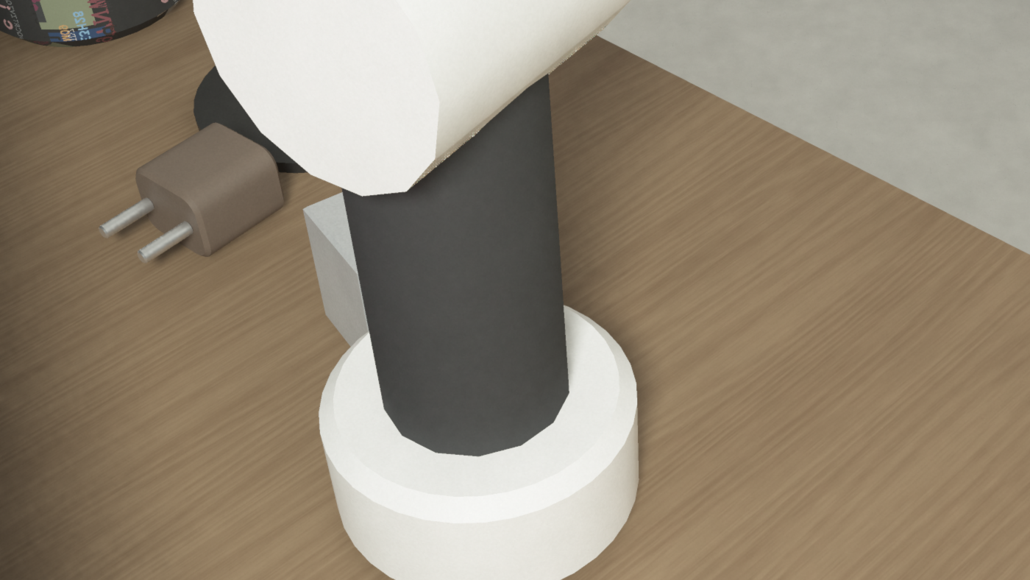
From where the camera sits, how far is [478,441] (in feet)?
1.024

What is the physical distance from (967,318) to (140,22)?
0.315 metres

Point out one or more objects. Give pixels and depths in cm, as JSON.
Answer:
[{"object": "plug", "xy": [204, 193], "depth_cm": 41.6}]

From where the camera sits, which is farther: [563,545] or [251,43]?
[563,545]

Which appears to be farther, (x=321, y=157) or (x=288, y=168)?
(x=288, y=168)

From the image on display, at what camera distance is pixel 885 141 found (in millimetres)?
1978

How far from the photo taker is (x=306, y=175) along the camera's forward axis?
458 mm

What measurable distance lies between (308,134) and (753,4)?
2.106 m

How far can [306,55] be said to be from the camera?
244 mm

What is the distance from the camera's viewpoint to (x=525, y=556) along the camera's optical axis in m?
0.316

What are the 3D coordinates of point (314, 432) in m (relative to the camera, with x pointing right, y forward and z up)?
(-0.053, 0.372, -0.037)

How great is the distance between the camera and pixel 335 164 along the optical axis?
0.845 ft

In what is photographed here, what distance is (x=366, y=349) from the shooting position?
0.343 metres

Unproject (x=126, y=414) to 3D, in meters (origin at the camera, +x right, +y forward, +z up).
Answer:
(-0.105, 0.382, -0.034)

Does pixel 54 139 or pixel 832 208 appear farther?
pixel 54 139

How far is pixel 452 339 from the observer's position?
0.292 m

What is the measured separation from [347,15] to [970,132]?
1877 mm

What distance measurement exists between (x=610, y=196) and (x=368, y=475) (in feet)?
0.508
